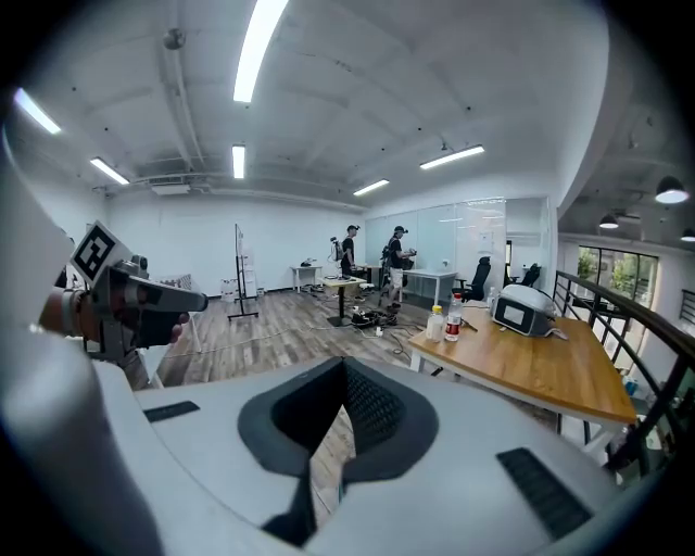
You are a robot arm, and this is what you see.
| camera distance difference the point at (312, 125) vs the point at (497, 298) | 6.0 ft |
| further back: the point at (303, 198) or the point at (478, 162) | The point at (303, 198) |
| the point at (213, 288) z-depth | 12.9 ft |
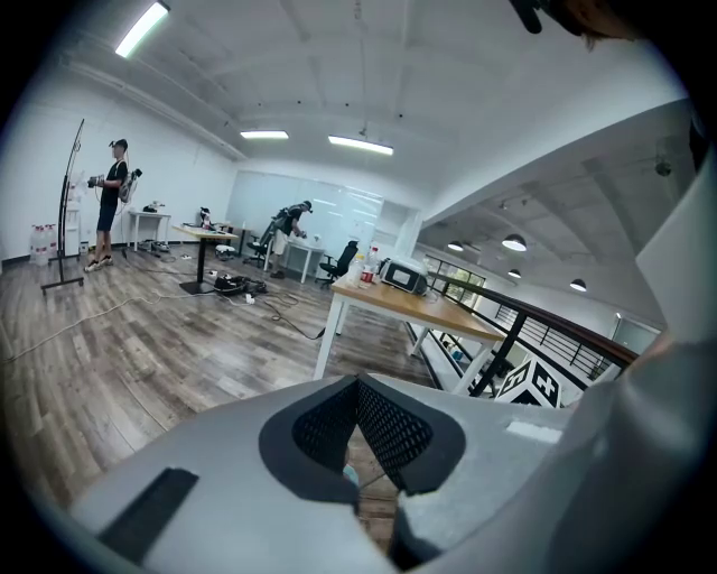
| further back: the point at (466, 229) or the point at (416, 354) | The point at (466, 229) |
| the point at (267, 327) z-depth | 5.1 ft |
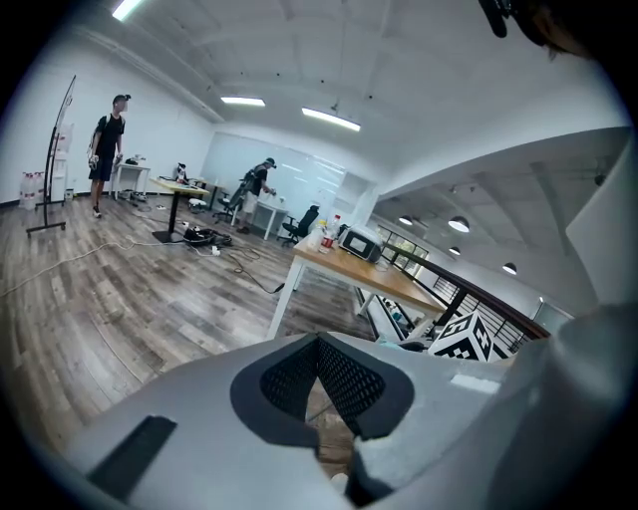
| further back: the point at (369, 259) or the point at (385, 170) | The point at (385, 170) |
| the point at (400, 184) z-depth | 8.9 ft |
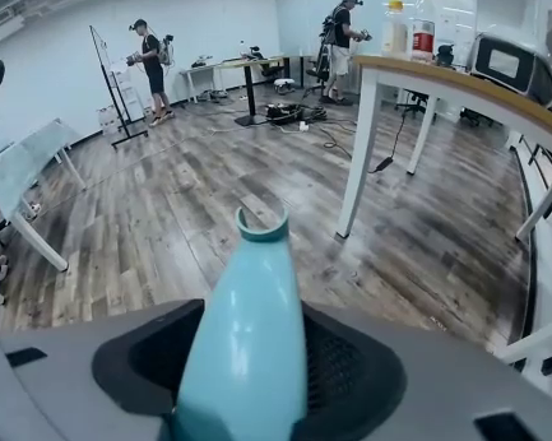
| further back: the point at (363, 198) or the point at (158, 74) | The point at (158, 74) |
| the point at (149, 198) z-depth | 4.2 ft |
